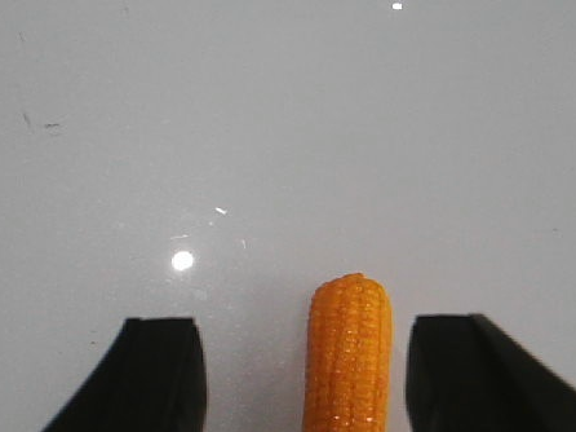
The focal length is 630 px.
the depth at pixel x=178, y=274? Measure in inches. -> 15.2 in
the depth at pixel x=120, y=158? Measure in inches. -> 17.3 in
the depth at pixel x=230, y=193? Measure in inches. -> 16.6 in
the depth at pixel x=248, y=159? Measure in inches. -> 17.2 in
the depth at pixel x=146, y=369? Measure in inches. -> 3.6 in
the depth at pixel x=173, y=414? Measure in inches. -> 3.4 in
